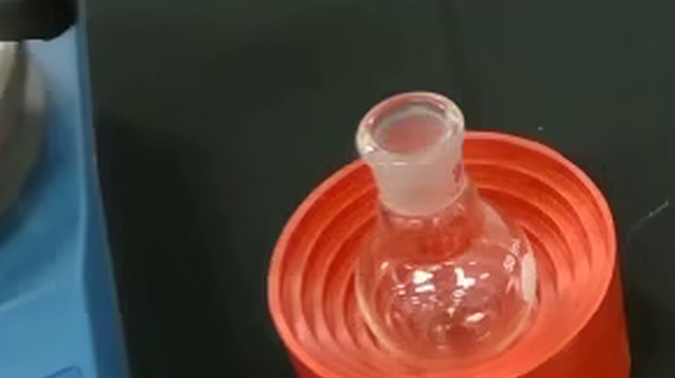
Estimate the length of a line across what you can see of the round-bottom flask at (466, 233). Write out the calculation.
Actual span ≈ 4.0 cm
Edge pixels: (369, 233), (523, 233)
Apparent span = 523 − 369 = 154 px
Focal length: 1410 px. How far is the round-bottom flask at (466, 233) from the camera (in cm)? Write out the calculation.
Depth = focal length × actual span / apparent span = 1410 × 4.0 / 154 = 36.6 cm
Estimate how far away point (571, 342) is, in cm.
35.4
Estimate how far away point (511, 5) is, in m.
0.514
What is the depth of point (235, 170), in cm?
48.9
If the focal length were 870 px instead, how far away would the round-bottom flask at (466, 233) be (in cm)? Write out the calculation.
Depth = focal length × actual span / apparent span = 870 × 4.0 / 154 = 22.6 cm
